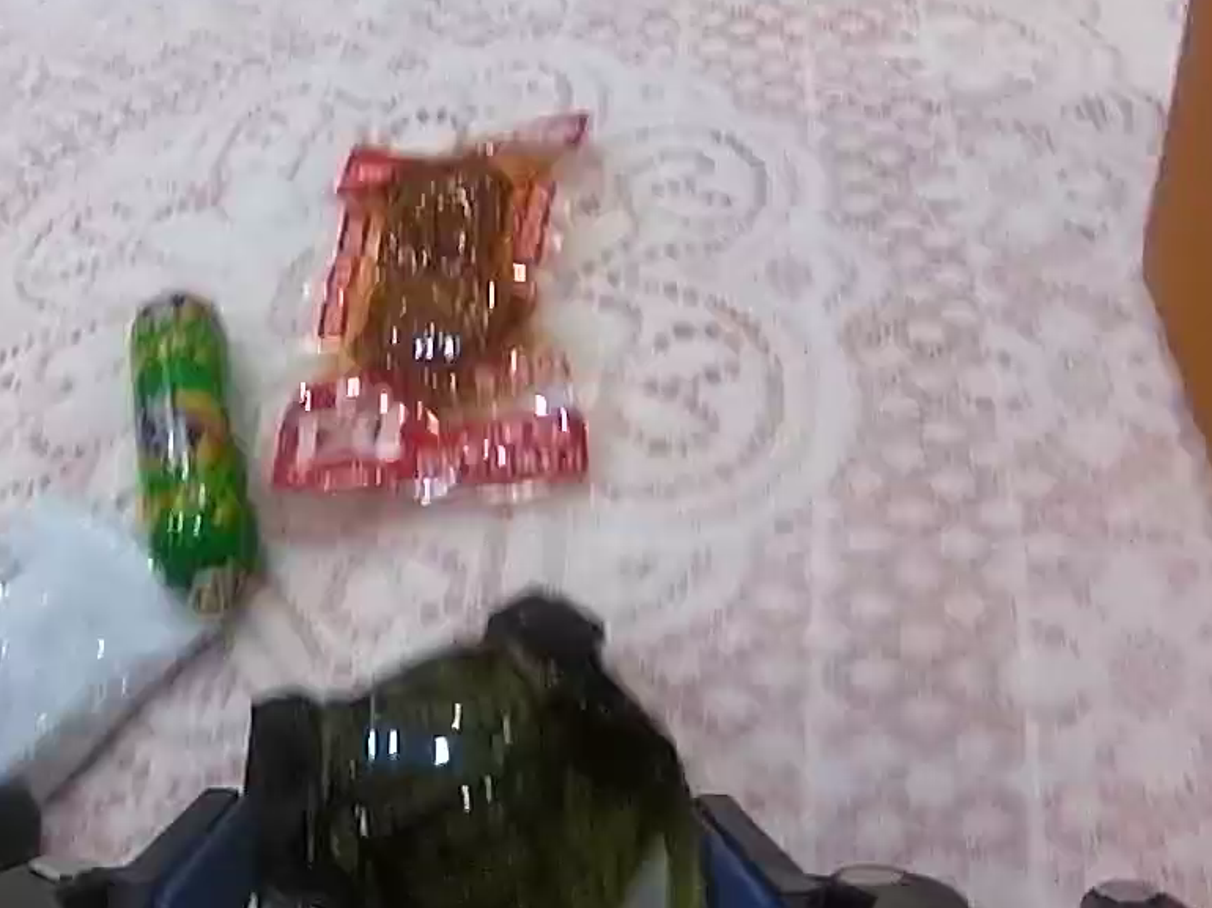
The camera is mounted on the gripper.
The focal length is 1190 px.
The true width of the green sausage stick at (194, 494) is 2.0 cm.
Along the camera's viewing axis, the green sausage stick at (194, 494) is 22.4 cm out.
